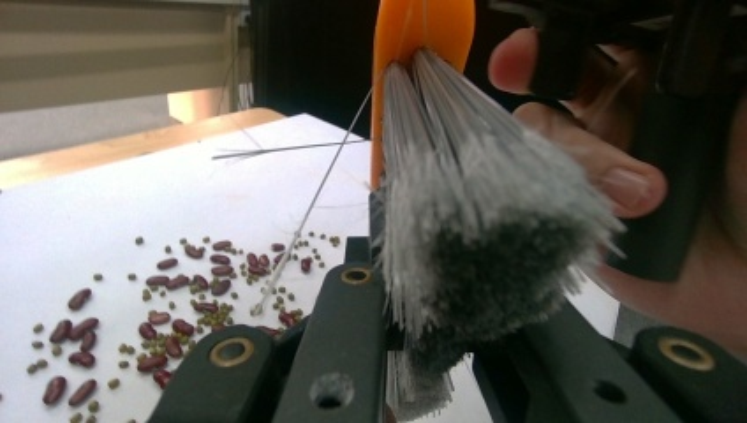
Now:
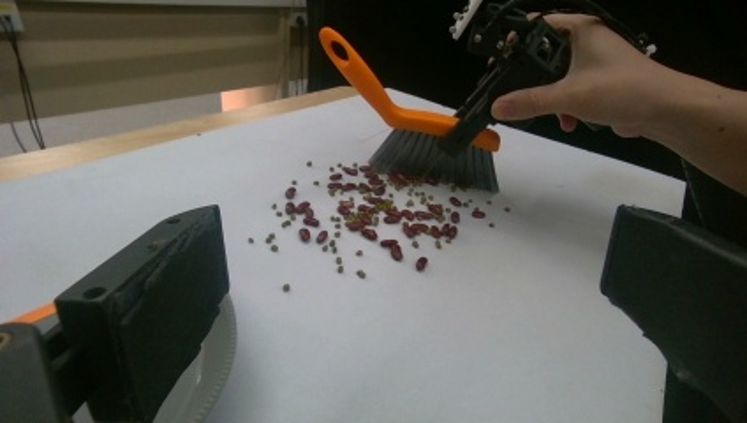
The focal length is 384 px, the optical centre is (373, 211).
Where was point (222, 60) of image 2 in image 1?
[159, 61]
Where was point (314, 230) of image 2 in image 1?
[79, 376]
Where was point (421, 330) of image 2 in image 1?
out of view
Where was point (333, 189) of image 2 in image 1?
[153, 287]
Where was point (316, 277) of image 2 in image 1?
out of view
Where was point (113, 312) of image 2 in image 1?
on the gripper
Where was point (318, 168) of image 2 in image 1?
[150, 247]
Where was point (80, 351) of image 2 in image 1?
on the gripper
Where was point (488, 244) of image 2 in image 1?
hidden
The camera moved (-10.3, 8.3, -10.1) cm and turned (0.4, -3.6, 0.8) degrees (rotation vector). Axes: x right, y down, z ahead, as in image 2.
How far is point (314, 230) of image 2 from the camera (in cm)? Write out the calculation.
Same point in image 1: (79, 376)
Lens distortion: small
Corrected for the turn = (79, 376) rotated by (-0.4, 3.6, -0.8) degrees = (117, 376)
Disparity in x = 117 - 314 = -197 px
Pixels from centre = 117 - 373 = -256 px
Depth = (focal length * move right - pixels from centre * move ahead) / disparity = (384 * (-10.3) - (-256) * (-10.1)) / (-197) = (-3955.2 - 2585.6) / (-197) = -6540.8 / (-197) = 33.2 cm
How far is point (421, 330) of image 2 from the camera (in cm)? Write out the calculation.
Same point in image 1: out of view, so can't triangulate
Estimated depth ~ 24.9 cm
